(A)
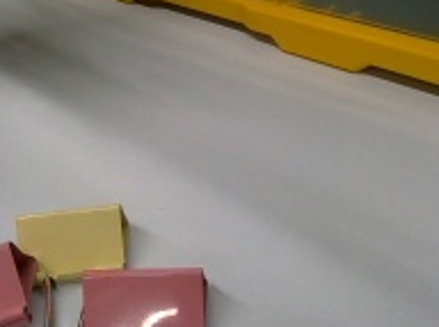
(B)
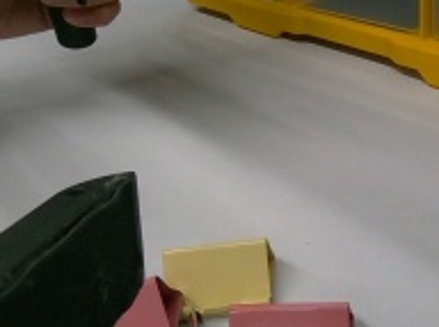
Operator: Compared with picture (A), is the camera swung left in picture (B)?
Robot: Yes.
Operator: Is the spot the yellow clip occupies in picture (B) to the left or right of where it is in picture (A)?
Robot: Right.
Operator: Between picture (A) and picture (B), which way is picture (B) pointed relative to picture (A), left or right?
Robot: Left.
